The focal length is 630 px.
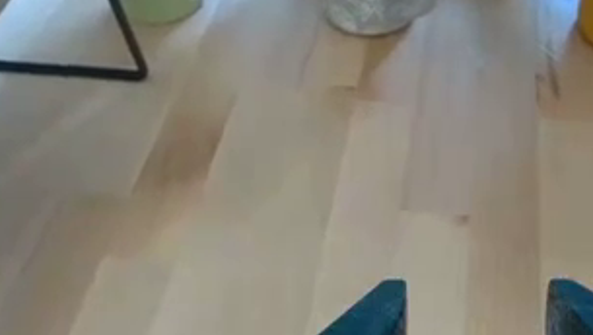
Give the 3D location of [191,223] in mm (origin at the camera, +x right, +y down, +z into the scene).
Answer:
(-69, 38, 449)

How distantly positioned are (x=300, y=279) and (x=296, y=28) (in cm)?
25.3

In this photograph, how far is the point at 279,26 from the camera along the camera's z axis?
0.573 metres

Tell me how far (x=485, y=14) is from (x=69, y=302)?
0.404 m

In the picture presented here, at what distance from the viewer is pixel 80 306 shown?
16.54 inches

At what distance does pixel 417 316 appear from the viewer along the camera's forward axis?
37.9 centimetres

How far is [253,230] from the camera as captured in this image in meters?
0.438

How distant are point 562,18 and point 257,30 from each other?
273mm

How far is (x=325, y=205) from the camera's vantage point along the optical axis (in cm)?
44.2

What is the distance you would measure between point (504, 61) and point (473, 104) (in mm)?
59

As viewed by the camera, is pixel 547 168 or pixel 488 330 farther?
pixel 547 168

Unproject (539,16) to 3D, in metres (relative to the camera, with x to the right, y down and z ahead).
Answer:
(0.219, -0.137, 0.544)

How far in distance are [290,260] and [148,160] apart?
14.2 cm

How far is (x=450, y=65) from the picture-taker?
0.516 metres

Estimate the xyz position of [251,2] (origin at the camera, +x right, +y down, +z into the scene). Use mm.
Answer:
(-38, -150, 600)

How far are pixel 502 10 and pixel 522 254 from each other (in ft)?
0.846

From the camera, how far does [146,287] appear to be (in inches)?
16.62

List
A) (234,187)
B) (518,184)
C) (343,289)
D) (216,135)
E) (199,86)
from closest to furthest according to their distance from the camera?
1. (343,289)
2. (518,184)
3. (234,187)
4. (216,135)
5. (199,86)

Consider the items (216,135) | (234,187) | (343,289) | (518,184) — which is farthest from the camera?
(216,135)

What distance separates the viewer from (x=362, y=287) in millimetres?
398

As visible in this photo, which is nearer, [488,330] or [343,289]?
[488,330]

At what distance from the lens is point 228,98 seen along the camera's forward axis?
52.4 centimetres
